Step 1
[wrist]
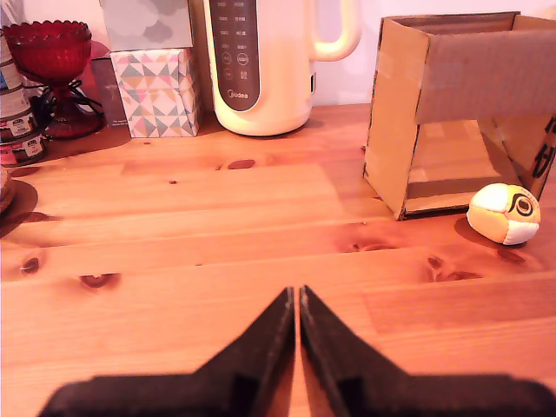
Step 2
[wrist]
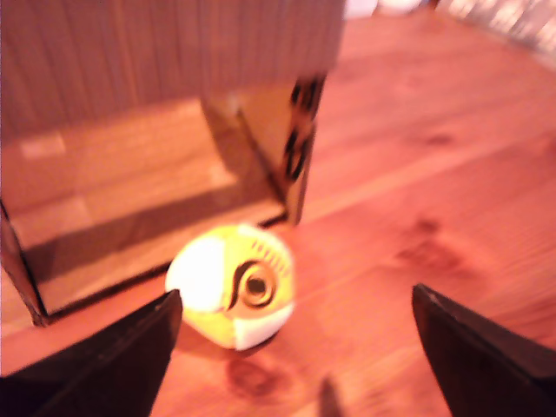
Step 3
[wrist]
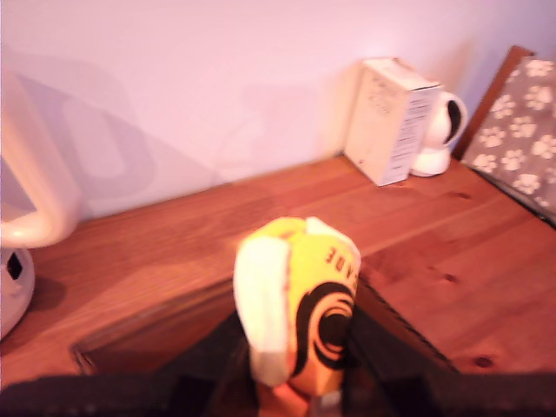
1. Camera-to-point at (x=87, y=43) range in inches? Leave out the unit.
13.6
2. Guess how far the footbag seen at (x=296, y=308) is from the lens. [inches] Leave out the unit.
3.4
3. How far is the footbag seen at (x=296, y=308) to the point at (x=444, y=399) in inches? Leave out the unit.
1.5
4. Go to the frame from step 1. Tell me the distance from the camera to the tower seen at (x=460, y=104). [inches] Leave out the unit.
13.6
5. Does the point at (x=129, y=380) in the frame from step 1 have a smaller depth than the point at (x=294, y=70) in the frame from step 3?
Yes
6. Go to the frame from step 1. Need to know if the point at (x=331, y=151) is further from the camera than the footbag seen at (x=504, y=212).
Yes
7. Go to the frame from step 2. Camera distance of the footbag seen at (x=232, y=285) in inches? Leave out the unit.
6.9
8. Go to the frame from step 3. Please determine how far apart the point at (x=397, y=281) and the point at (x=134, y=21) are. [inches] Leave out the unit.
14.6
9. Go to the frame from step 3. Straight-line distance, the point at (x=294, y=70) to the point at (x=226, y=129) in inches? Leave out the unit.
4.3
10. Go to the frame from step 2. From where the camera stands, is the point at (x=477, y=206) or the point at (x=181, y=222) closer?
point at (x=181, y=222)
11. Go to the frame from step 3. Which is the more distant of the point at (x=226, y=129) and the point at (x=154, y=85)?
point at (x=226, y=129)
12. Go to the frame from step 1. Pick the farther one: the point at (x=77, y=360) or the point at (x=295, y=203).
point at (x=295, y=203)
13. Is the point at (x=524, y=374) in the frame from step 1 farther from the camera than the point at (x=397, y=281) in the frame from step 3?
No
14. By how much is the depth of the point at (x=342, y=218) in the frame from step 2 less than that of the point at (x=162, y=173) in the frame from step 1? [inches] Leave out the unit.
9.6
